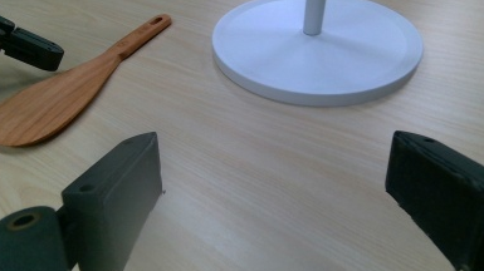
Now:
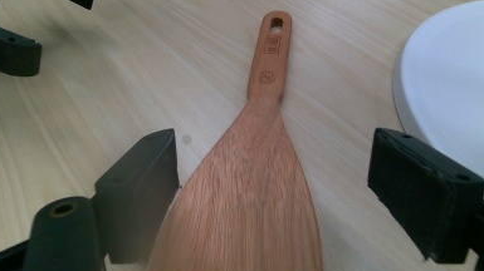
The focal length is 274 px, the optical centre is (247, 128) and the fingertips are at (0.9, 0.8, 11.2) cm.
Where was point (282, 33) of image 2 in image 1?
[155, 25]
